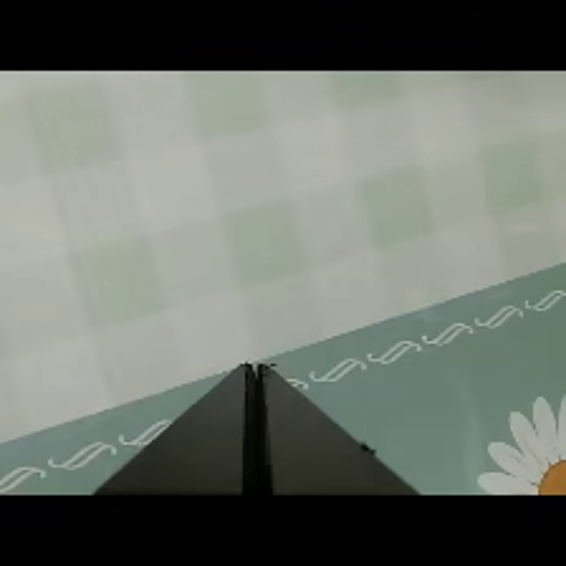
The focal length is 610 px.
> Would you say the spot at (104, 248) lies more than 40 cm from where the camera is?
No.
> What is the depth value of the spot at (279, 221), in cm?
32.5 cm.
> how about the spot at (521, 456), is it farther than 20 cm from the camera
Yes.
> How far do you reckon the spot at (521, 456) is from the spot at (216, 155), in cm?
24.8 cm.
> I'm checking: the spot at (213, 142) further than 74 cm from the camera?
No.
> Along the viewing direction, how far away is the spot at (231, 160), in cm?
31.9 cm.
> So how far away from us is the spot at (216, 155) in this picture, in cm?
31.7 cm.
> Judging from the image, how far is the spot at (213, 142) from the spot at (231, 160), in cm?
1.3 cm.
